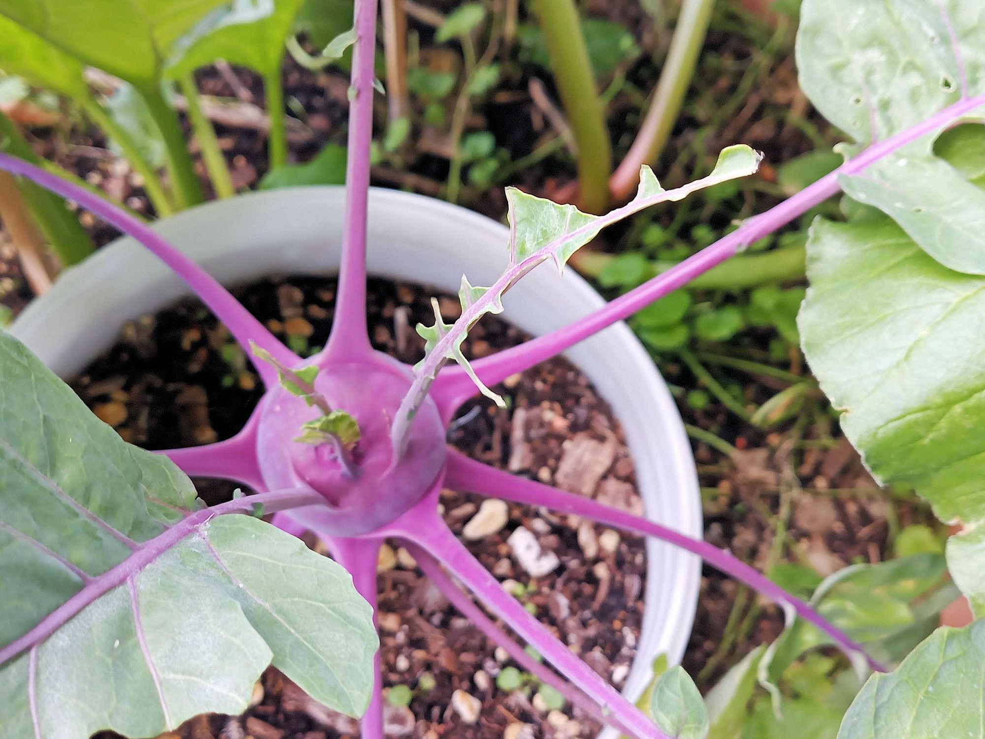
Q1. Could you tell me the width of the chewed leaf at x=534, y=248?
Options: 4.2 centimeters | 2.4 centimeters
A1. 2.4 centimeters

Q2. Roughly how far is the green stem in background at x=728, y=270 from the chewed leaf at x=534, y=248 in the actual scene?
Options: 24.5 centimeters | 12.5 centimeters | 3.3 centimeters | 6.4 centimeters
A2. 24.5 centimeters

